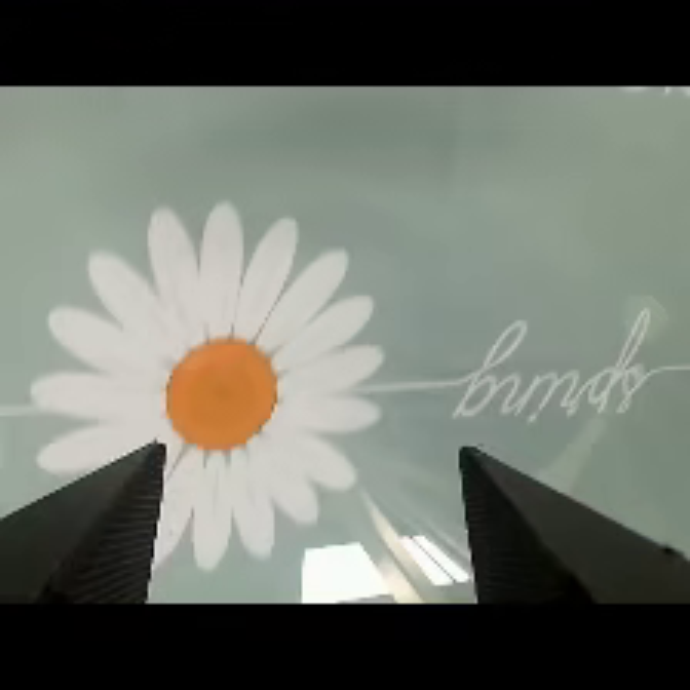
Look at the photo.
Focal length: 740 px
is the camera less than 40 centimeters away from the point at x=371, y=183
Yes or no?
yes
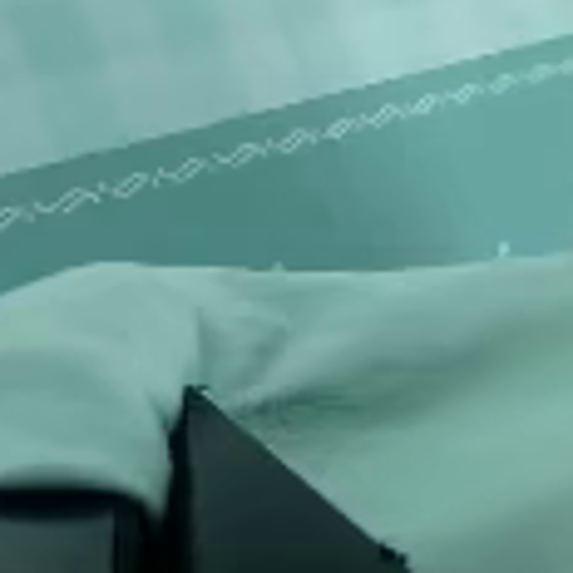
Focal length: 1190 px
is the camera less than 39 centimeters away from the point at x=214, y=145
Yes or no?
no
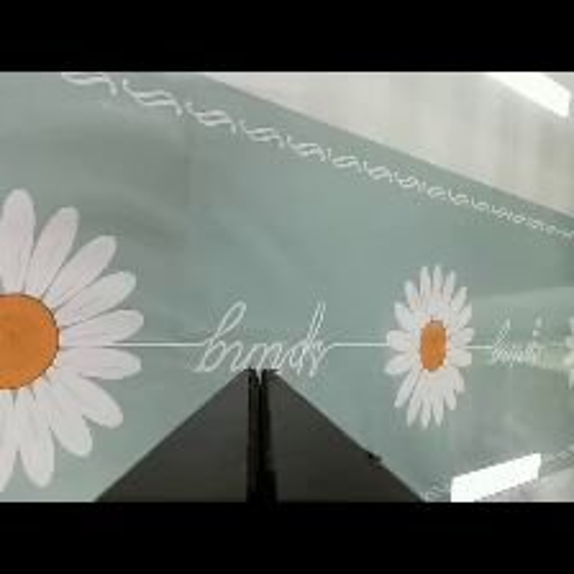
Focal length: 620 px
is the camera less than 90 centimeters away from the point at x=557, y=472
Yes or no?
yes
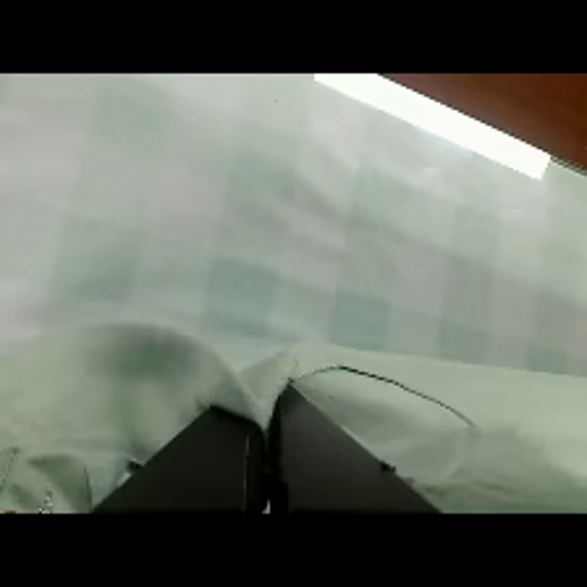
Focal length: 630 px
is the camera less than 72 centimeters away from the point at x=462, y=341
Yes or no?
yes
